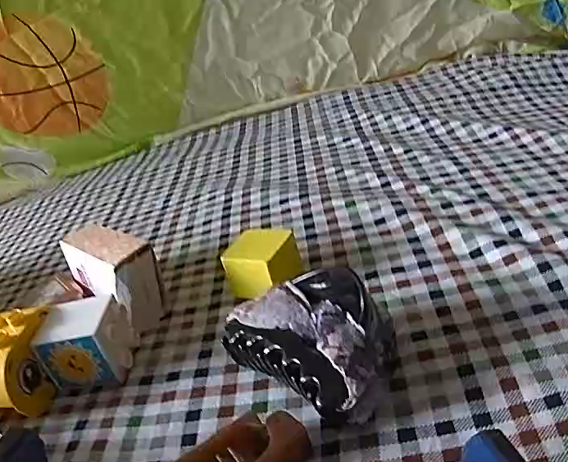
distance camera to point (484,36):
51 cm
point (141,407) camera distance:
20 cm
measured depth of point (274,90):
54 cm
depth of point (242,177):
40 cm
point (188,23) depth:
48 cm
depth of point (336,351):
16 cm
point (545,16) depth:
49 cm
